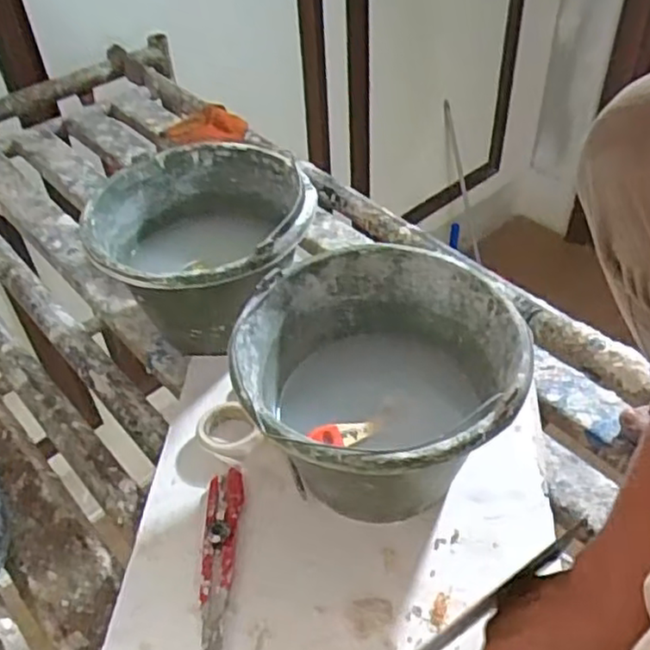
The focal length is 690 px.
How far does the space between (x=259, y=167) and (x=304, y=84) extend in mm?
1442

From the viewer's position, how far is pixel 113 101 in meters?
1.218

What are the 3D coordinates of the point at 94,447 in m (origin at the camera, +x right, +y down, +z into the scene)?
(-0.243, 0.129, 0.729)

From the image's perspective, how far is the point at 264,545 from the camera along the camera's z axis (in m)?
0.625

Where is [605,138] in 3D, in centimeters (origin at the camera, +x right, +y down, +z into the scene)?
(17.7, -11.8, 43.8)

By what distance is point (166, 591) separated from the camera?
0.600 meters

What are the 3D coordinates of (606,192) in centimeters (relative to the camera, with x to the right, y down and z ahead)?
(17.4, -8.2, 42.8)

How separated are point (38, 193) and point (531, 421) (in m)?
0.778

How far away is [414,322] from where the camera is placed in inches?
27.36

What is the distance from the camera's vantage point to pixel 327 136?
2.438 metres

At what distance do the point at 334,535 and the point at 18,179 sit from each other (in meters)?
0.765

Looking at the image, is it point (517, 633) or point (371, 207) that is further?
point (371, 207)

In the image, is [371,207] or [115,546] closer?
[115,546]

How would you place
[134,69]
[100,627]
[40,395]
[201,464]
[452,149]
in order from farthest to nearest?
[452,149], [134,69], [40,395], [201,464], [100,627]

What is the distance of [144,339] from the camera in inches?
32.52

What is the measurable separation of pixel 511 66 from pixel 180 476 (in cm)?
226.5

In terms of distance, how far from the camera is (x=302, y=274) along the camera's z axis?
0.652m

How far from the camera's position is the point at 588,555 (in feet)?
1.441

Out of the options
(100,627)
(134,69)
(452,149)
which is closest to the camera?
(100,627)

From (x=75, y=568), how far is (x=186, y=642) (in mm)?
147

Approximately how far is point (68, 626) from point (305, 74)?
1.815 m

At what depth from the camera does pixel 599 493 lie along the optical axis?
2.188 feet

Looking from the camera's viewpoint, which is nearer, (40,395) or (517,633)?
(517,633)
